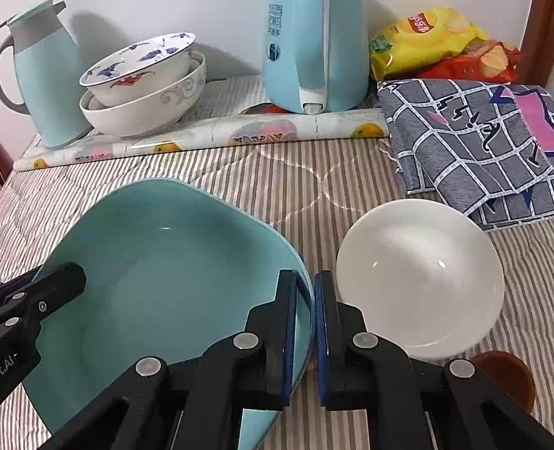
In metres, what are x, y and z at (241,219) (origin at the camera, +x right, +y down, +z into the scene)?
(-0.016, -0.002, 0.137)

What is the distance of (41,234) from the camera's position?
1.070 ft

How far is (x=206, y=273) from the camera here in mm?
152

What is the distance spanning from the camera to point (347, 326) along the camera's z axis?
8.7 cm

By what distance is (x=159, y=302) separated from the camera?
0.152 meters

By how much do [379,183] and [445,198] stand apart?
0.268 feet

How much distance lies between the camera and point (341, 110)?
356 millimetres

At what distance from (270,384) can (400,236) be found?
191 millimetres

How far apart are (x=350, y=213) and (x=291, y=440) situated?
209 mm

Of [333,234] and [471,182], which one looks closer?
[471,182]

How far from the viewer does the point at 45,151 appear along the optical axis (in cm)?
40.6

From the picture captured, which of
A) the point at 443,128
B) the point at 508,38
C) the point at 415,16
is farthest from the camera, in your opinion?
the point at 508,38

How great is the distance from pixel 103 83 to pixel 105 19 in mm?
208

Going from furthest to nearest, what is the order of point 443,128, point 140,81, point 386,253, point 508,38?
point 508,38
point 140,81
point 443,128
point 386,253

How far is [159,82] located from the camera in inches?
13.45

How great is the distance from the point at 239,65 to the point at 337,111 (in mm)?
218

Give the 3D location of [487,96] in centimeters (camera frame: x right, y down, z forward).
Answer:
(24.0, -14.5, 27.6)

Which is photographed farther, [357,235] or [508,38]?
[508,38]

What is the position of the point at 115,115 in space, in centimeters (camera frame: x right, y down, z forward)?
(-20.0, -12.8, 32.7)

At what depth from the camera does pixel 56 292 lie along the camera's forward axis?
0.127 metres

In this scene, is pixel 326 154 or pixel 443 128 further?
pixel 326 154

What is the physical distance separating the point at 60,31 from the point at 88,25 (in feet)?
0.274

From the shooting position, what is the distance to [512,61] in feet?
0.917
